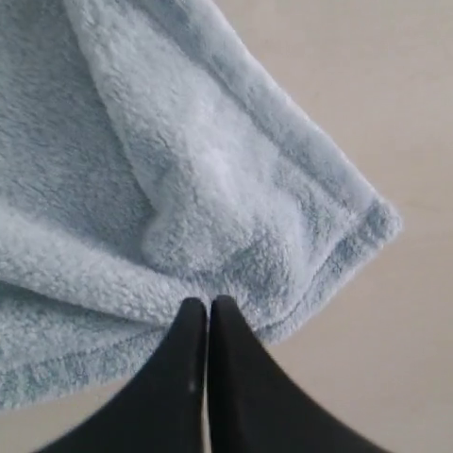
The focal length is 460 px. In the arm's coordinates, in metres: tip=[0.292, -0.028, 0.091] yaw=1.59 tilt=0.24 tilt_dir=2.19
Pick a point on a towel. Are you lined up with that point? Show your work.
Towel: at (114, 165)
Where the gripper would land: (166, 227)
Offset right in the picture: about -0.022 m
Offset up in the picture: about 0.028 m
Picture right, in the arm's axes = (cos(yaw), sin(yaw)) = (cos(1.59), sin(1.59)) = (-0.019, 1.000)
Picture up, in the arm's axes = (-sin(yaw), cos(yaw)) = (-1.000, -0.019)
Move = offset right * picture right + offset up * picture up = -0.022 * (-0.019, 1.000) + 0.028 * (-1.000, -0.019) = (-0.028, -0.023) m
New position = tip + move = (0.292, -0.028) + (-0.028, -0.023) = (0.264, -0.051) m
Distance to move = sqrt((-0.028)^2 + (-0.023)^2) = 0.036 m
Lined up (within 0.02 m)? 0.036 >= 0.02, so no
